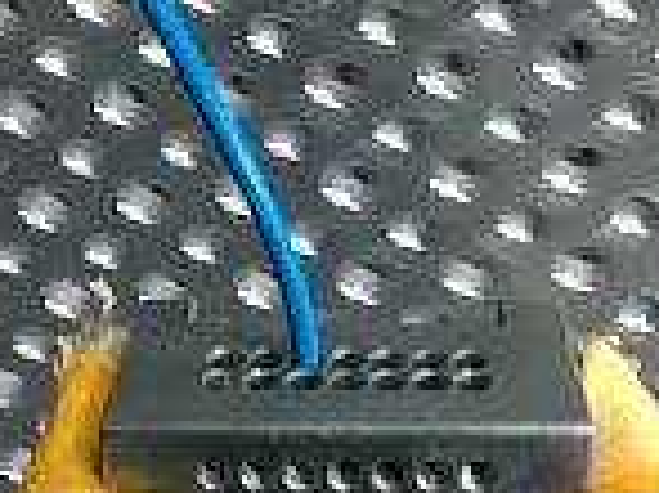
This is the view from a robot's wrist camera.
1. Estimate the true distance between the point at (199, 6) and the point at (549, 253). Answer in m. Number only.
0.077
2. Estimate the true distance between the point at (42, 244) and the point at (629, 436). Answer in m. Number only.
0.165
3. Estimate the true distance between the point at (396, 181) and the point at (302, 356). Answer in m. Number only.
0.125
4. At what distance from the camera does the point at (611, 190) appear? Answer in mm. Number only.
237
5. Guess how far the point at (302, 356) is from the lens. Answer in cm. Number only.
12.1
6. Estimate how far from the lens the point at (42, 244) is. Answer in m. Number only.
0.262
